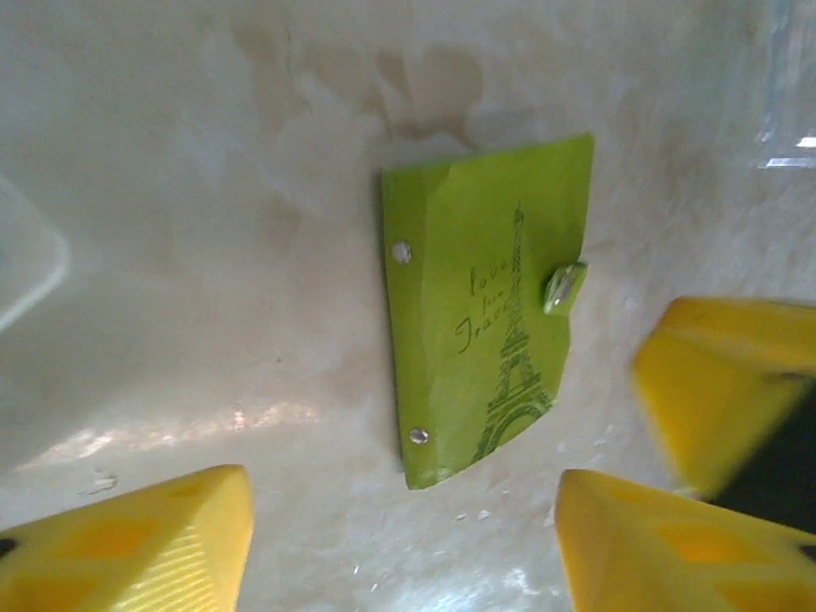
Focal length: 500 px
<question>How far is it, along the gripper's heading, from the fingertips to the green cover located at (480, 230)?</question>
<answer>It's 0.070 meters.</answer>
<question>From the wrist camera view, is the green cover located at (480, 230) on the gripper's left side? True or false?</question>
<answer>False</answer>
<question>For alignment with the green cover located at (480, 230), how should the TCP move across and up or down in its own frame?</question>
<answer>Go 0.022 meters to the right and 0.029 meters up.</answer>
